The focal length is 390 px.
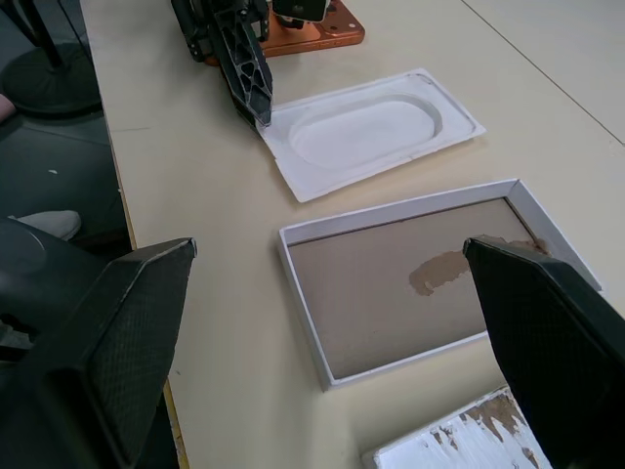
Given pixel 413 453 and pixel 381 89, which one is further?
pixel 381 89

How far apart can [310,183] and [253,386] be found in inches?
6.00

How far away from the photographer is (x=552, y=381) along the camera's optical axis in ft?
0.22

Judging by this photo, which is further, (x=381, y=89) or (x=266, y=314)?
(x=381, y=89)

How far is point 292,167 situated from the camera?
0.30 m

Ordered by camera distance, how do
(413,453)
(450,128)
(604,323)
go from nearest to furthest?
(604,323)
(413,453)
(450,128)

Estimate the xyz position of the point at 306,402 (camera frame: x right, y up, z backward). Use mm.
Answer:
(-1, -92, -211)

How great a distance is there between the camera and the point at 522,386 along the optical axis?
0.07 m

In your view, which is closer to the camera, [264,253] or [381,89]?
[264,253]

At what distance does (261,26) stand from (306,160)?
0.434 feet

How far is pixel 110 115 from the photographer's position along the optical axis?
32.8 cm

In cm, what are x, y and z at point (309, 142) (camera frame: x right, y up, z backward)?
(0.2, 7.7, -32.2)

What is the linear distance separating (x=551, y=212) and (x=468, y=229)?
0.08m

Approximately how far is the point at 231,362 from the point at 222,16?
0.851 ft

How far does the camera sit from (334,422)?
0.21 meters

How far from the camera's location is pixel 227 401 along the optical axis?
0.21 metres

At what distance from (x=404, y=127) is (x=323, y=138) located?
0.08 metres

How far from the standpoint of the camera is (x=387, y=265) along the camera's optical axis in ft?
0.84

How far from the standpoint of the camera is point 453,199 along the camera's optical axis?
0.944 ft

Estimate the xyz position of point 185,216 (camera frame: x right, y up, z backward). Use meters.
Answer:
(-0.087, 0.012, -0.274)

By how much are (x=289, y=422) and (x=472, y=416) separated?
0.323 feet

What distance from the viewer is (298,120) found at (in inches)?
13.22

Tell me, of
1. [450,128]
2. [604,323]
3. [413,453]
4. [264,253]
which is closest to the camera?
[604,323]
